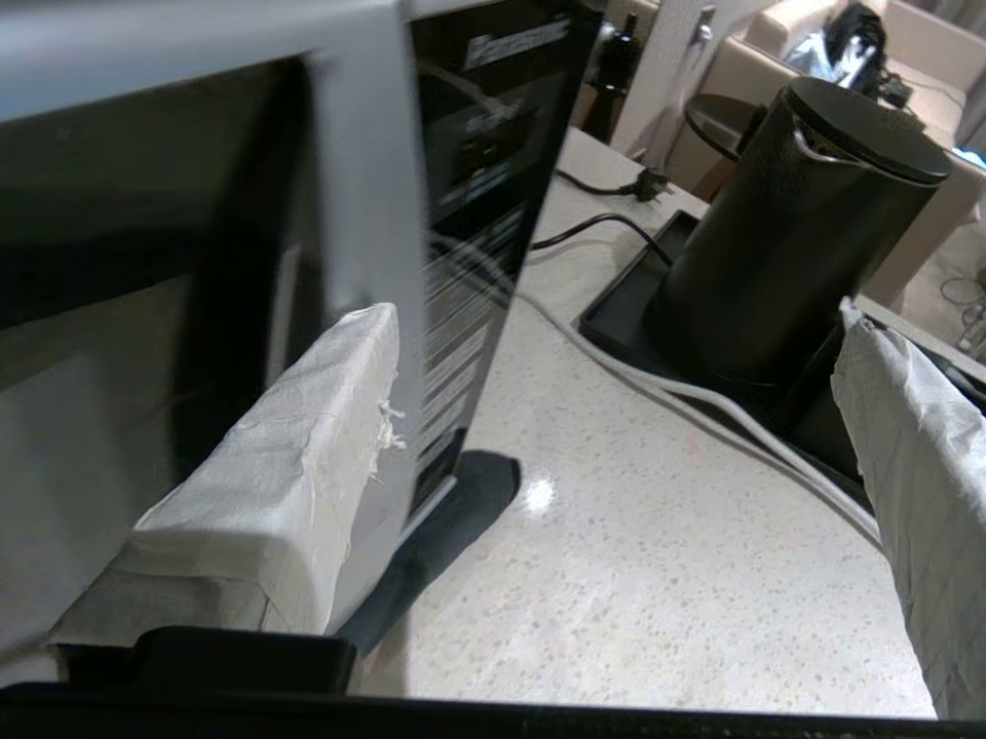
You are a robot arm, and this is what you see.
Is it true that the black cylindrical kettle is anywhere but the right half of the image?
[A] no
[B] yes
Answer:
A
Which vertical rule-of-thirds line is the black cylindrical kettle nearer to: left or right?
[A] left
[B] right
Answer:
B
